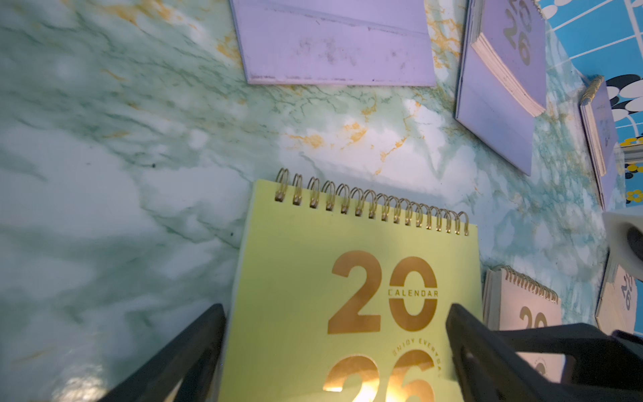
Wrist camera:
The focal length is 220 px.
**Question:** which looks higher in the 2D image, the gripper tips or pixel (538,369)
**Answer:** the gripper tips

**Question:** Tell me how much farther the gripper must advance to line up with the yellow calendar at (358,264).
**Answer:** about 1in

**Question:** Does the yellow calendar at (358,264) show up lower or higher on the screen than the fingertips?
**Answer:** higher

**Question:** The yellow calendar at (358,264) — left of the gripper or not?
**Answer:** no

